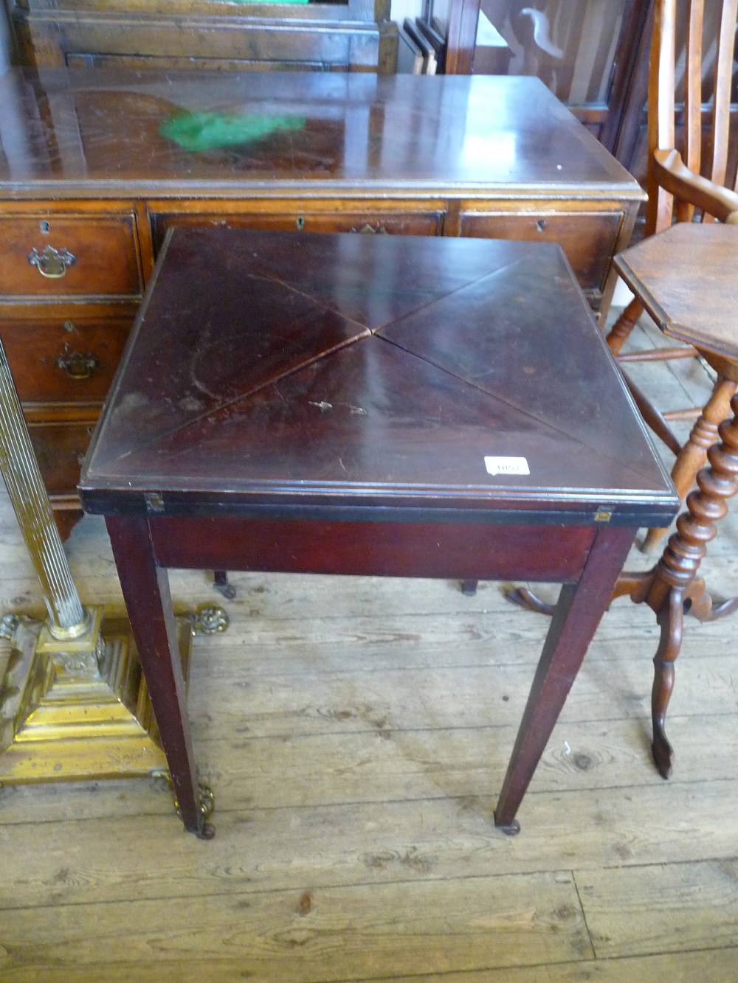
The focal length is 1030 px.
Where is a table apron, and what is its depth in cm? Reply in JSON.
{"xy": [373, 548], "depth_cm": 98.8}
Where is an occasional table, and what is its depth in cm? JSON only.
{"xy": [370, 440], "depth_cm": 97.1}
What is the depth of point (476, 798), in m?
1.420
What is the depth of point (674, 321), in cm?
109.9
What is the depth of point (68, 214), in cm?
133.2
